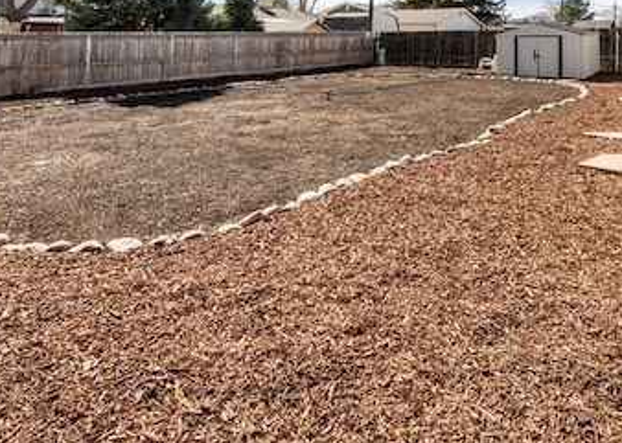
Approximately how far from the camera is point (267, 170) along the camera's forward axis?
5913 mm

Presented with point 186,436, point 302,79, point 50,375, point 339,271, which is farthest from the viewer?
point 302,79

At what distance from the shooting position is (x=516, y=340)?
2481 mm

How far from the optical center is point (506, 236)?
143 inches

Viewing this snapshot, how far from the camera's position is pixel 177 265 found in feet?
11.6

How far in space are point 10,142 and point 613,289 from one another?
7.94 metres

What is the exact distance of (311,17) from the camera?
119 ft

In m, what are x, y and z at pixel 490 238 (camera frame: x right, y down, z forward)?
(1.30, 0.11, 3.62)

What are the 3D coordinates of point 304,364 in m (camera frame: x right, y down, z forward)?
(-0.01, 0.64, 2.45)

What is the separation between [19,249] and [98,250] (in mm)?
562

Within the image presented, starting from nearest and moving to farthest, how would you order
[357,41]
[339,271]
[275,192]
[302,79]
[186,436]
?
[186,436]
[339,271]
[275,192]
[302,79]
[357,41]

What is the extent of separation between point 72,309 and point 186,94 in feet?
35.4

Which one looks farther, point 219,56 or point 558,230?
point 219,56

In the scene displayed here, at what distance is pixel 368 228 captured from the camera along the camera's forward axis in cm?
392

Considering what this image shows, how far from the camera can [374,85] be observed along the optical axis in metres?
14.7

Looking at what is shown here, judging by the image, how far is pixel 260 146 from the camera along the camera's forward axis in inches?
283

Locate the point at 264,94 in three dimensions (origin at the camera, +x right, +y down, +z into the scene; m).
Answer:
(-1.15, -3.27, 12.95)

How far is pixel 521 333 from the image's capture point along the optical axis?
8.30ft

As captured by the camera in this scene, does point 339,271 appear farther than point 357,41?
No

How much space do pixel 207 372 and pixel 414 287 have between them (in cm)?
125

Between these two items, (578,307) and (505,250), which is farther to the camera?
(505,250)

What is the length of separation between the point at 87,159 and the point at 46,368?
4.65m

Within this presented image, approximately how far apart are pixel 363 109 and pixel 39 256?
296 inches
